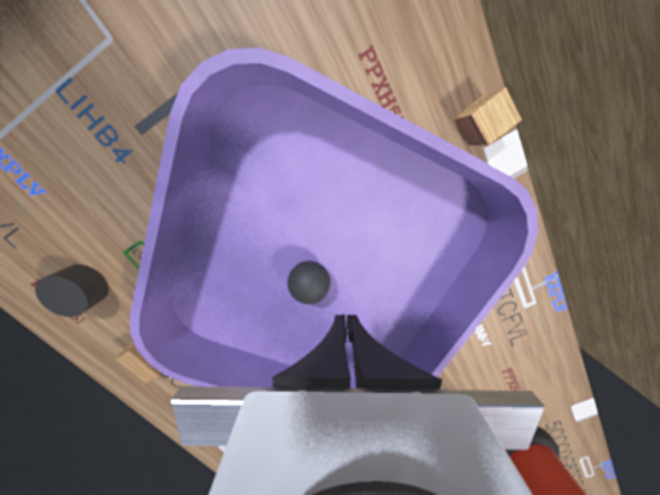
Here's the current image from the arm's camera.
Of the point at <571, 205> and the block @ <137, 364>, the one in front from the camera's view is the block @ <137, 364>.
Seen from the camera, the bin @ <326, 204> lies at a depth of 23.8 cm.
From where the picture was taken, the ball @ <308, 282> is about 22.2 cm away.
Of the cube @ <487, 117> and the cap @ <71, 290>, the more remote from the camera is the cap.
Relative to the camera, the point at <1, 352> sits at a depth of 144.5 cm.
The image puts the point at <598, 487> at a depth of 43.0 cm.
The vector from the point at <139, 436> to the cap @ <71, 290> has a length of 224.8 cm.
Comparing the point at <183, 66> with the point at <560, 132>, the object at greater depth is the point at <560, 132>.
